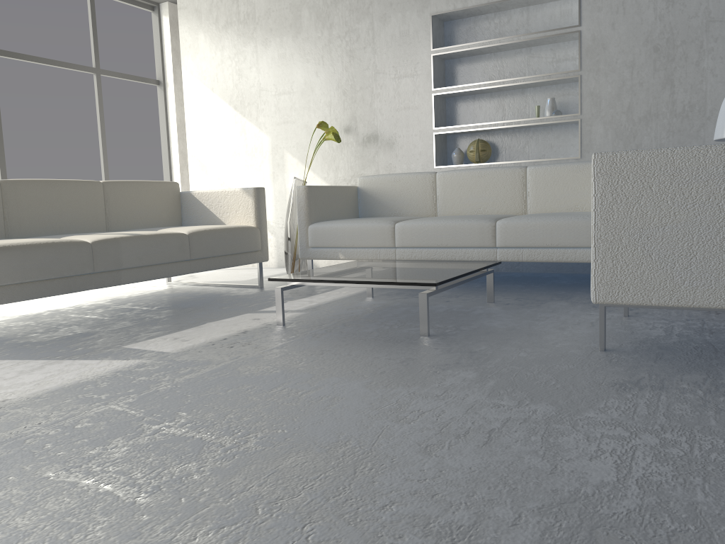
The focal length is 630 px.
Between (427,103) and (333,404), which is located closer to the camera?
(333,404)

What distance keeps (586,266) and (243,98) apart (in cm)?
285

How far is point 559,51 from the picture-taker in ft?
12.8

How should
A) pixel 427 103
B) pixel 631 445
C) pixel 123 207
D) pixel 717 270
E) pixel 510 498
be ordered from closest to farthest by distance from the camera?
pixel 510 498, pixel 631 445, pixel 717 270, pixel 123 207, pixel 427 103

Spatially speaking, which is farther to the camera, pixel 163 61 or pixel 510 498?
pixel 163 61

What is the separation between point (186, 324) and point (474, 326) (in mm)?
1195

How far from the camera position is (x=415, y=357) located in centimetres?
193

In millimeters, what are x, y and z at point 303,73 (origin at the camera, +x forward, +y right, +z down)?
(4589, -432, -1451)

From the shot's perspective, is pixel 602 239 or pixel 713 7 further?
pixel 713 7

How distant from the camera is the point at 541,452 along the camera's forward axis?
1.17 m

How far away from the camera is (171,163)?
6.34m

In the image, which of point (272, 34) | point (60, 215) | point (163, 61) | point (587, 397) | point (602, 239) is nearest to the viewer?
point (587, 397)

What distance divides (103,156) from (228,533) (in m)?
5.43

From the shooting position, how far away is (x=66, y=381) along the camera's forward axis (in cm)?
181

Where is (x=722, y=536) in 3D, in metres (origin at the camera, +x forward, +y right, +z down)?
(0.87, 0.50, 0.37)

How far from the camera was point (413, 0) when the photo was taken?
13.5 feet

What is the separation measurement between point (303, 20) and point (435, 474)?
4103 millimetres

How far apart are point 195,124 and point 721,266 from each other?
4.35 metres

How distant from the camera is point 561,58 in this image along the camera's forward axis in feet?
12.8

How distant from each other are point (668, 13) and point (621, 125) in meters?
0.62

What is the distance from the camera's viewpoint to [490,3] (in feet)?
12.7

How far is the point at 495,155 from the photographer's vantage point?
4185 millimetres

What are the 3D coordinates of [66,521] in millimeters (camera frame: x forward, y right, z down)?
(982, -463, 391)
